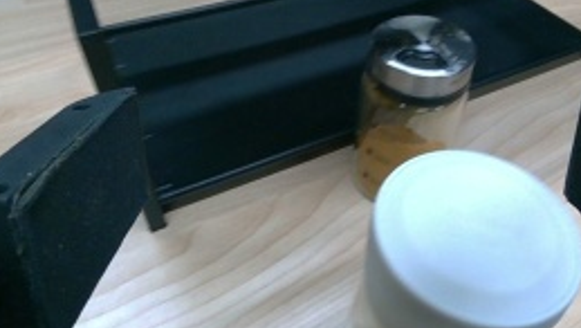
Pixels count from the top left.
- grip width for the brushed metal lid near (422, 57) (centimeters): 4.8
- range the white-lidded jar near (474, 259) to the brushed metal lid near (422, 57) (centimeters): 13.1
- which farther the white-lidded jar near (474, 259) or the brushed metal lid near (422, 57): brushed metal lid
